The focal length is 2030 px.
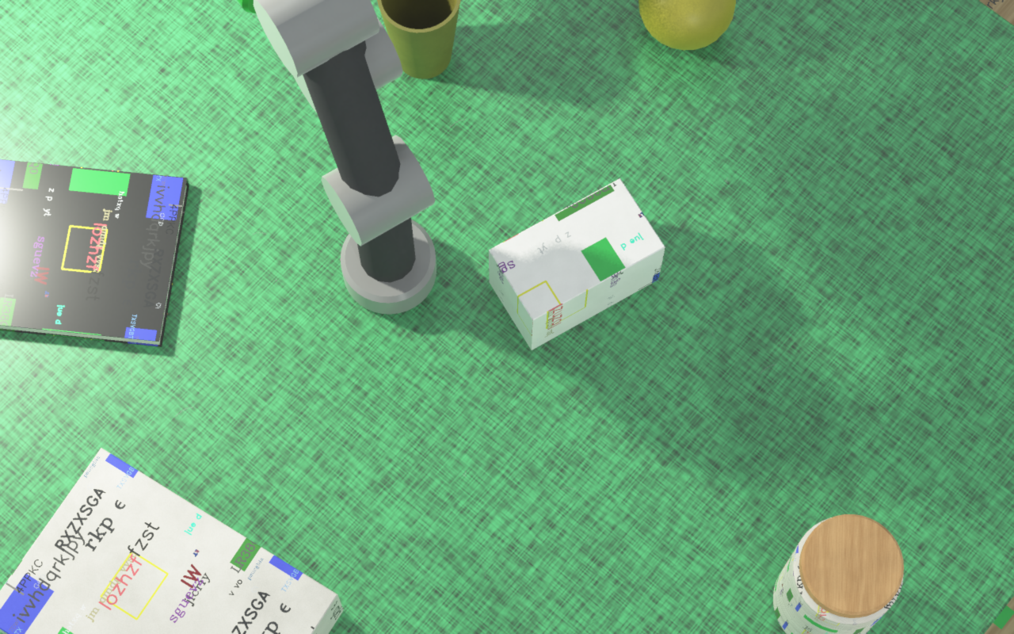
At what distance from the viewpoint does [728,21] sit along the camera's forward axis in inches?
66.48

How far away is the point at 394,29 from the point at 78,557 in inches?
19.03

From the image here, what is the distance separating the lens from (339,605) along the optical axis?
1541 mm

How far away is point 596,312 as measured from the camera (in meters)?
1.65

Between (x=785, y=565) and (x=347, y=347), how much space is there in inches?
15.40

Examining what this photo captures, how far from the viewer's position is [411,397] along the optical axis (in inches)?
64.04

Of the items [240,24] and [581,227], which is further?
[240,24]

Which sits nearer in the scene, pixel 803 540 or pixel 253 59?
pixel 803 540

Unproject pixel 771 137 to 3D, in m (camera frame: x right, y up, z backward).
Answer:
(0.222, 0.151, -1.703)

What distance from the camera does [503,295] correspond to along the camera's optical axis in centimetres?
162.9

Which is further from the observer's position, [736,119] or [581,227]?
[736,119]

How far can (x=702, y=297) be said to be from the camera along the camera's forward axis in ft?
5.43

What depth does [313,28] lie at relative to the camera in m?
1.32

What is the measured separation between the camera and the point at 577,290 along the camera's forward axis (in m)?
1.58

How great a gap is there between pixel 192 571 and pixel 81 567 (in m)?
0.08

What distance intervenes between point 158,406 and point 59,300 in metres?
0.12

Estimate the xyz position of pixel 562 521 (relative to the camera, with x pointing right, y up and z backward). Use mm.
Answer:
(44, -160, -1594)
